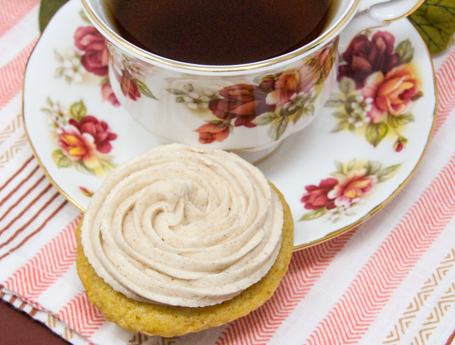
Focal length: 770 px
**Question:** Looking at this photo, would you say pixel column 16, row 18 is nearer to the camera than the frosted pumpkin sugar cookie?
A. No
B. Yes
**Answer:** A

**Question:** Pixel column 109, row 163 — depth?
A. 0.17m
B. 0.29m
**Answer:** B

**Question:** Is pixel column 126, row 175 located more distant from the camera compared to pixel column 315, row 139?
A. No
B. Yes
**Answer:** A

